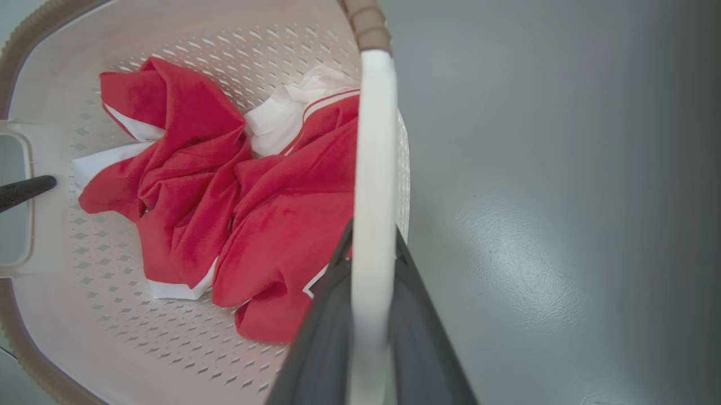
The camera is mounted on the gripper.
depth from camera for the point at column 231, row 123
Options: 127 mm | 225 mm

225 mm

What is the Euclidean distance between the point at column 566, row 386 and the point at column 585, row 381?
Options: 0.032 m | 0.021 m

0.021 m

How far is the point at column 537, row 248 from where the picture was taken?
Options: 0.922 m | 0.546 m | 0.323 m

0.323 m

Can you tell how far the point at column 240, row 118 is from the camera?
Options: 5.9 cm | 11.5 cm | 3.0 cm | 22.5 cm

22.5 cm

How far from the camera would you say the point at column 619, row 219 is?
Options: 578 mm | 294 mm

294 mm

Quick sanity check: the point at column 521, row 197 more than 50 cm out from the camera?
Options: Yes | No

No

